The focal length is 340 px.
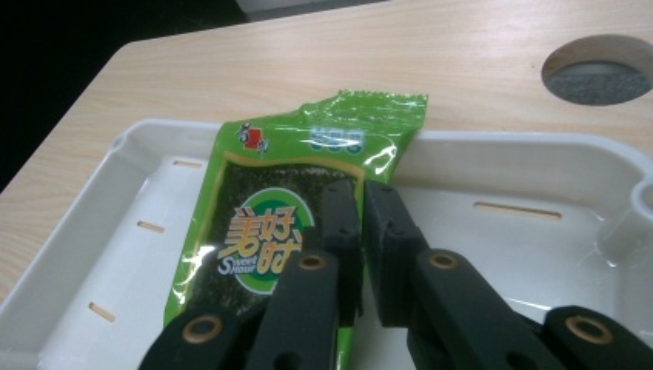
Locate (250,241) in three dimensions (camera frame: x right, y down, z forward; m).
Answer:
(-0.038, 0.028, 0.167)

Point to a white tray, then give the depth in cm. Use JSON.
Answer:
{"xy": [539, 232], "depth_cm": 14.7}

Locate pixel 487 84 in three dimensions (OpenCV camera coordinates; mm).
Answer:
(97, -60, 199)

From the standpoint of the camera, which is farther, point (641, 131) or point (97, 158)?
point (97, 158)

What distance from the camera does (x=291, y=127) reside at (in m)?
0.168

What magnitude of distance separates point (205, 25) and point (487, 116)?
3.359ft

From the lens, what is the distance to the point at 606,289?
0.128 m

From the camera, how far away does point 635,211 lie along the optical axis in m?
0.107

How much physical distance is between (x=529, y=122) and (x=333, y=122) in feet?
0.348

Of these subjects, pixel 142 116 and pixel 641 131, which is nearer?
pixel 641 131

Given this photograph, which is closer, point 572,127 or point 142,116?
point 572,127

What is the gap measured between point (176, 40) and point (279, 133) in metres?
0.319

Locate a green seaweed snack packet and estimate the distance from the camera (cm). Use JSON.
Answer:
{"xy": [270, 208], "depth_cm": 16.7}

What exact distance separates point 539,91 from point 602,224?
3.23 inches

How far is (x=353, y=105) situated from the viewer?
0.526ft

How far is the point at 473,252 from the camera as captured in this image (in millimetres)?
153

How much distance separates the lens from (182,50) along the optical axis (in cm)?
38.4

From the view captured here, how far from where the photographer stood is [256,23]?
0.346 m

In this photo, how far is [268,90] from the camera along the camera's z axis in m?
0.280
